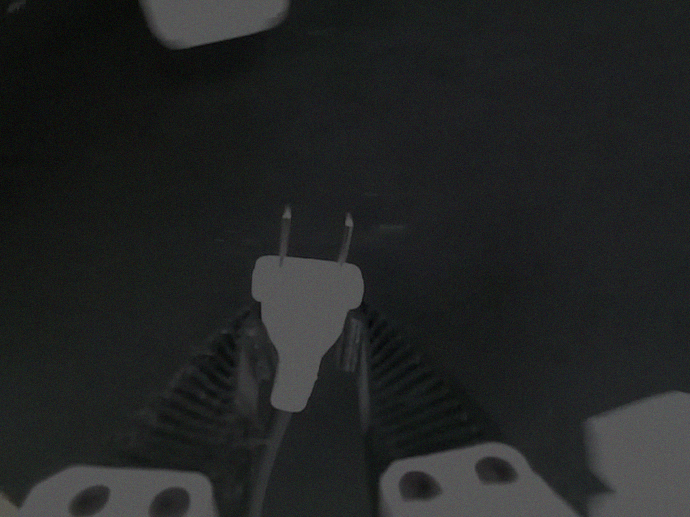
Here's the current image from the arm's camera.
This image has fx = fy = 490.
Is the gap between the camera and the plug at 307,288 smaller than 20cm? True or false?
True.
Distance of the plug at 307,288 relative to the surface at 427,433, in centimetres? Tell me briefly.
Just about 4.6cm.
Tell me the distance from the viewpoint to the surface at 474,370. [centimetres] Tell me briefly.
Looks like 18.6cm.
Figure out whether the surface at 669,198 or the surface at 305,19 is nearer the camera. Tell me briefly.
The surface at 305,19 is in front.
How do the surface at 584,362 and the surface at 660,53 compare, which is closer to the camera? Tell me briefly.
The surface at 660,53 is in front.
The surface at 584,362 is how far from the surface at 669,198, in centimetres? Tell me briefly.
My estimate is 7.0cm.
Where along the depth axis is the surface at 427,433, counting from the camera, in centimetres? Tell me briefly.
I'd estimate 8.6cm.
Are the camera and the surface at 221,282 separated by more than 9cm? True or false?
True.
